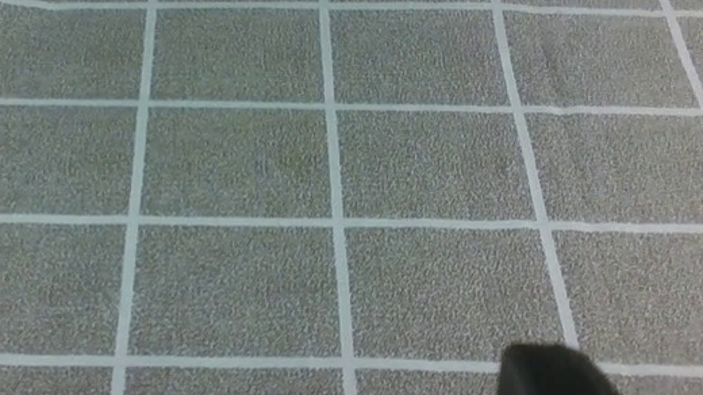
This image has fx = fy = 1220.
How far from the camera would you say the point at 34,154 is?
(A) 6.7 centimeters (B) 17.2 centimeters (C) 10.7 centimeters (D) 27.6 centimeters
D
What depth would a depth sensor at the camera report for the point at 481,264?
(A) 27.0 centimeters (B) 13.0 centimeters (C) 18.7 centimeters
A
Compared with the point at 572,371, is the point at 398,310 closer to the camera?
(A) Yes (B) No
B
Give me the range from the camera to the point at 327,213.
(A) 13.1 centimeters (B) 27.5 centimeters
B
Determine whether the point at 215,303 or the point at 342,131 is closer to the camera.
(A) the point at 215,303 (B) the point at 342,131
A
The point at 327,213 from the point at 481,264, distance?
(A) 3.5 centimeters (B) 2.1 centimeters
A
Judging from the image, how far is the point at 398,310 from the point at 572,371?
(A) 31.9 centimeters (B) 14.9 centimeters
B
